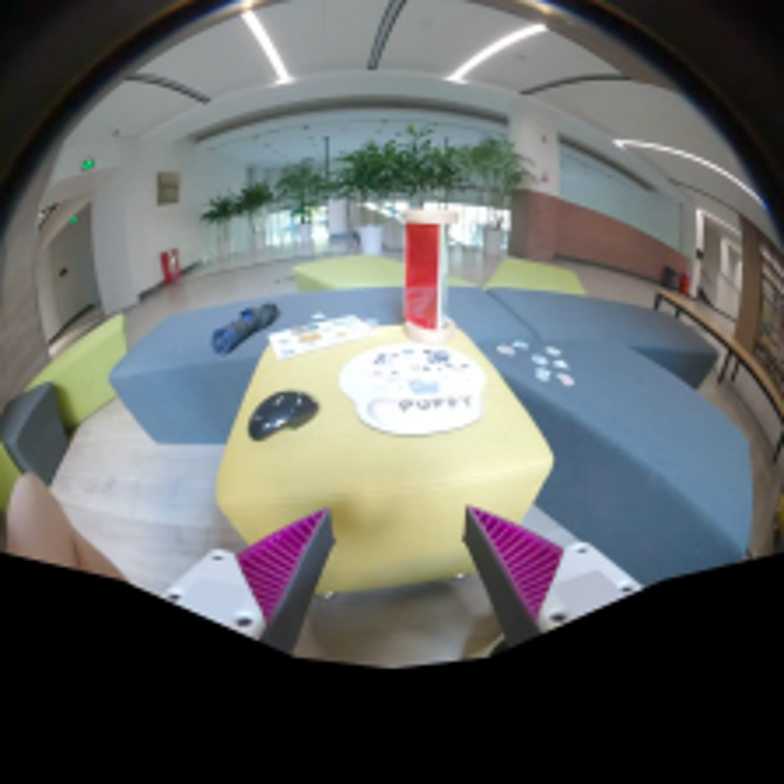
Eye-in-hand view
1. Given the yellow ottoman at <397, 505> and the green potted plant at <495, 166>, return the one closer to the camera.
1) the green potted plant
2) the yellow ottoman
2
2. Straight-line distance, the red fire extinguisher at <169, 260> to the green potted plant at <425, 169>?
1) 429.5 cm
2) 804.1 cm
1
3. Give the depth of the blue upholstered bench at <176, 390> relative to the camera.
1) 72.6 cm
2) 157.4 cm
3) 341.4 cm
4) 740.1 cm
1
